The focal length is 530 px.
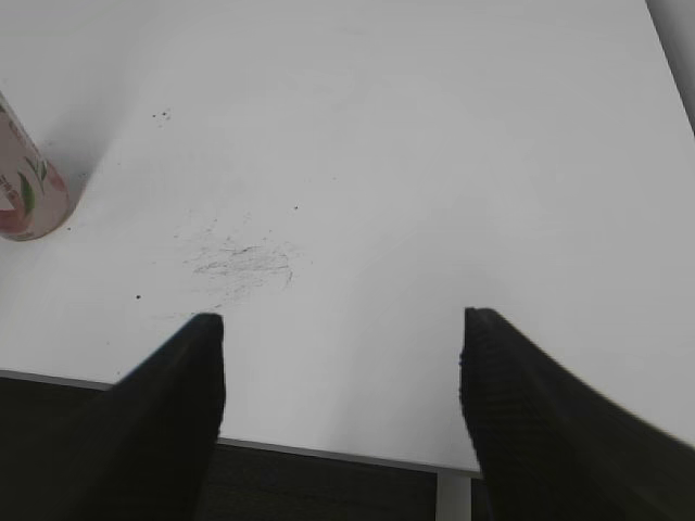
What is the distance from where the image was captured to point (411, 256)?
15.98 inches

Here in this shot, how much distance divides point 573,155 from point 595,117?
56mm

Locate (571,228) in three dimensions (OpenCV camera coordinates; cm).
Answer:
(17.3, -0.9, 41.9)

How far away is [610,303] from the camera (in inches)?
15.01

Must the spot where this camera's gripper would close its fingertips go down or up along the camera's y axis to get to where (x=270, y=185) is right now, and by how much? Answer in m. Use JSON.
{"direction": "up", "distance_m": 0.072}

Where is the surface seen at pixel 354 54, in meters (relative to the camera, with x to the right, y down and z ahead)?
(0.004, -0.190, 0.549)

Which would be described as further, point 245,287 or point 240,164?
point 240,164

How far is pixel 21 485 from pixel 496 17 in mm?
619

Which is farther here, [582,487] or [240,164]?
[240,164]

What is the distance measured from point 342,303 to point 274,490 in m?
0.88

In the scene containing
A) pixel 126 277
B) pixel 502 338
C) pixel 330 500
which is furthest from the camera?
pixel 330 500

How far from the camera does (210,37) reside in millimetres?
567

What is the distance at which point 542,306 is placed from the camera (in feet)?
1.25

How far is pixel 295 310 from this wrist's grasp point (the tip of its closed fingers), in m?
0.26

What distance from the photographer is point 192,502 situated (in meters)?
0.10

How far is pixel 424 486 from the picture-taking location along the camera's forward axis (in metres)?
1.11

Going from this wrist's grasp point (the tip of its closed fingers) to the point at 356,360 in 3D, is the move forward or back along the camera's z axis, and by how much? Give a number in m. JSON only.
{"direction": "forward", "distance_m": 0.237}

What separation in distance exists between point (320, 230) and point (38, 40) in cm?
39.2

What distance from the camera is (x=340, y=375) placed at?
1.156 ft

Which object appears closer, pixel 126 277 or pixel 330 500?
pixel 126 277

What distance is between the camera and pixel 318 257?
40.7 cm

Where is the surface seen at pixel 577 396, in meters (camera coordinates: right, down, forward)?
(0.035, 0.024, 0.083)

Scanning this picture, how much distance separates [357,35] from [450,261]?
0.29m

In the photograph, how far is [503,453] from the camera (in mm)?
97

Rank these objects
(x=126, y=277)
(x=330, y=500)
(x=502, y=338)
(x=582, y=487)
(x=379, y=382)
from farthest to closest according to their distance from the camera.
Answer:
(x=330, y=500)
(x=126, y=277)
(x=379, y=382)
(x=502, y=338)
(x=582, y=487)

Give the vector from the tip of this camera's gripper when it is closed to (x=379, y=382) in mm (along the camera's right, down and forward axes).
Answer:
(20, 68, 228)

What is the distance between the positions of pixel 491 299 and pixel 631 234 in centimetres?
12.9
